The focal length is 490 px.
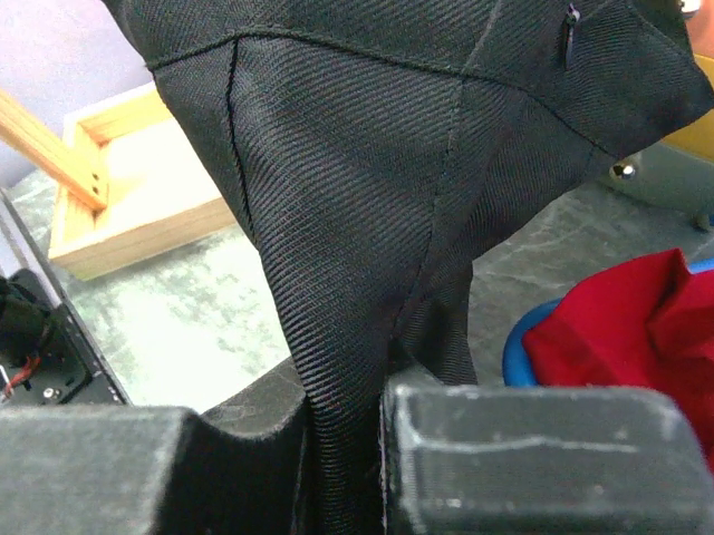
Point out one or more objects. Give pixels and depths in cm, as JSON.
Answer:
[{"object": "black cloth", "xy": [376, 168], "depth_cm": 8.4}]

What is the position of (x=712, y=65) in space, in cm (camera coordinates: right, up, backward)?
(22.6, 12.9, -29.3)

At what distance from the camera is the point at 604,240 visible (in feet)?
1.437

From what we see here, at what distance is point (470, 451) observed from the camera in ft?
0.103

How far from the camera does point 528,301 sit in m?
0.429

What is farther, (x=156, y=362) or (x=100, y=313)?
(x=100, y=313)

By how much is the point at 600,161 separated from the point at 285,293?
4.36 inches

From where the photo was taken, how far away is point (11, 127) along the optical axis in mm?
498

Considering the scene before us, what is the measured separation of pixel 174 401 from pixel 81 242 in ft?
0.687

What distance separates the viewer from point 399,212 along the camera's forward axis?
86mm

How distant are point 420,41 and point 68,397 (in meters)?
0.538

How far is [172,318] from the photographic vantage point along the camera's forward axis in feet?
1.700

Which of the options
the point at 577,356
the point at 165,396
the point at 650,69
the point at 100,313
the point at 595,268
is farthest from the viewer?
the point at 100,313

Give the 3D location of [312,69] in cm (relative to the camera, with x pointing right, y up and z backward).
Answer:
(-0.7, 3.3, -8.0)

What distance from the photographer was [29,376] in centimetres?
51.6

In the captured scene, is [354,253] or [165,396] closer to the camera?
[354,253]

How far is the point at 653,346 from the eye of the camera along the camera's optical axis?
281mm

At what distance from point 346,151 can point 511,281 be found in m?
0.389
